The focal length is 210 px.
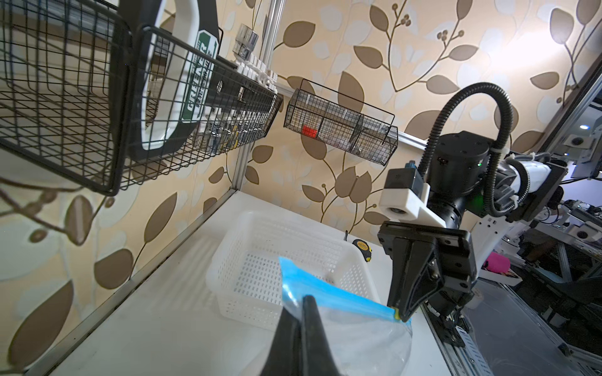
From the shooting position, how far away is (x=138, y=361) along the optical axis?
0.319 metres

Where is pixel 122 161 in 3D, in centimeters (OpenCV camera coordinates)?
(-9.8, -1.4, 11.5)

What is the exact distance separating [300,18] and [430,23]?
41.8 cm

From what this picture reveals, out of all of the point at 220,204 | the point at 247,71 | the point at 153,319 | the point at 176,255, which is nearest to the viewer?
the point at 247,71

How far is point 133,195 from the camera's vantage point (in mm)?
373

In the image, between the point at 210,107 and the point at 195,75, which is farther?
the point at 210,107

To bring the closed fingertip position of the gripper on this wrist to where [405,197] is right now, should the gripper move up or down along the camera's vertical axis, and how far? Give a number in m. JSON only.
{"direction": "up", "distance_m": 0.042}

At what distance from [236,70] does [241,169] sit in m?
0.665

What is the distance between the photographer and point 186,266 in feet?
1.595

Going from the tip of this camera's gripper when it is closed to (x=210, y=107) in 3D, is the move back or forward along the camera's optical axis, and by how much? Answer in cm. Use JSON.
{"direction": "forward", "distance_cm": 12.7}

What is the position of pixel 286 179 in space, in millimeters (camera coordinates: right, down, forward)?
(-61, -35, 903)

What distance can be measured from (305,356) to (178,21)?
204 mm

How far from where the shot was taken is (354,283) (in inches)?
20.91

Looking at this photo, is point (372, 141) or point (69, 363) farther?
point (372, 141)

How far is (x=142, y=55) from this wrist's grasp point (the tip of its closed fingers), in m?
0.149

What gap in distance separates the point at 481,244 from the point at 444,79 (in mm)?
515

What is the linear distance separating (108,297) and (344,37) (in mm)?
893

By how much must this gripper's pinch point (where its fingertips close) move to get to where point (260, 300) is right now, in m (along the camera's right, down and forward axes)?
(-0.067, 0.128, 0.261)

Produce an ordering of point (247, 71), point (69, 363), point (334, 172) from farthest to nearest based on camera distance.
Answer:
point (334, 172)
point (69, 363)
point (247, 71)

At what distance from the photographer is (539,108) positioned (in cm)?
70.3

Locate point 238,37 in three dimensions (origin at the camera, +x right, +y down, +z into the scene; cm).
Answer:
(-6.9, -15.7, 23.4)

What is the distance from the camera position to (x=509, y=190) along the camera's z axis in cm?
30.5

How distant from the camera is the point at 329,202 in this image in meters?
0.918

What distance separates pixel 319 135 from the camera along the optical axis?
2.341 feet

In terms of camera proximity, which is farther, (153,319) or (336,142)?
(336,142)

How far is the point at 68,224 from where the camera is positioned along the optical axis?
278 mm

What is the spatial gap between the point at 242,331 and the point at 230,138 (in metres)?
0.347
